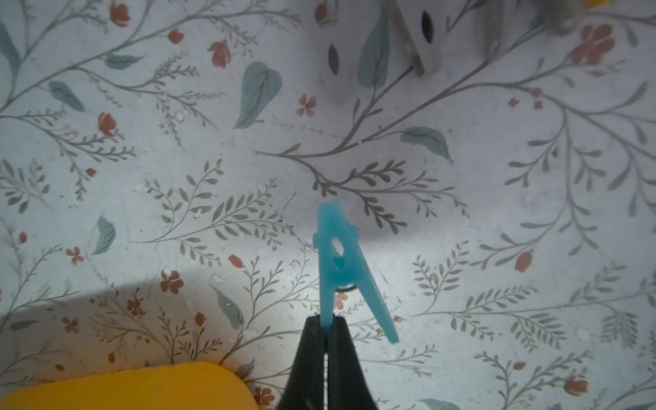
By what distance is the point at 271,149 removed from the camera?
123 mm

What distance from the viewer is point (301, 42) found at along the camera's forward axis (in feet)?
0.36

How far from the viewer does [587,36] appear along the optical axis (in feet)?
0.32

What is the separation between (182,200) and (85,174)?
0.06 meters

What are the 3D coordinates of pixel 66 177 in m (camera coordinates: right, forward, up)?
(-0.160, 0.141, 0.013)

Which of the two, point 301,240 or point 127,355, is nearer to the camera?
point 301,240

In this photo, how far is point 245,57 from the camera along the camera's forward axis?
0.12 m

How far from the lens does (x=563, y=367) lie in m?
0.13

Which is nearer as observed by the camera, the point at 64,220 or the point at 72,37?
the point at 72,37

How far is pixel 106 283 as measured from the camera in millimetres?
154

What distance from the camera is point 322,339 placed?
81 mm

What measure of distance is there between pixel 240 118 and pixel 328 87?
4.9cm

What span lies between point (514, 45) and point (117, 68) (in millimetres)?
197

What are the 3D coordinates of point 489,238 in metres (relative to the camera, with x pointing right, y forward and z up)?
(0.086, 0.119, -0.019)

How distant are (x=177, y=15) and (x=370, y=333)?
0.19m

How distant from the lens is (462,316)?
0.13 metres

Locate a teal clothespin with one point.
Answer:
(337, 262)

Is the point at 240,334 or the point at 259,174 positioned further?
the point at 240,334
